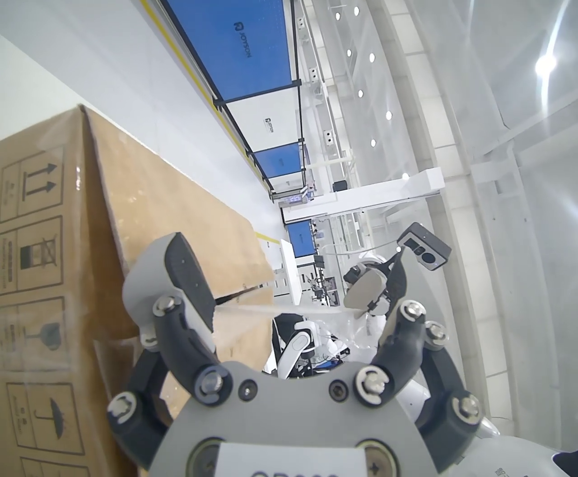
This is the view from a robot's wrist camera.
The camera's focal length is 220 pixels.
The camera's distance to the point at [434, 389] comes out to 0.07 meters.
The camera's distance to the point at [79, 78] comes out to 0.92 meters.
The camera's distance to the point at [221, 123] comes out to 3.00 meters.
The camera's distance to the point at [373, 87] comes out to 7.56 meters.
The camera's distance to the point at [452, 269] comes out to 6.16 meters.
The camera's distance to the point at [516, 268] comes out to 4.57 meters.
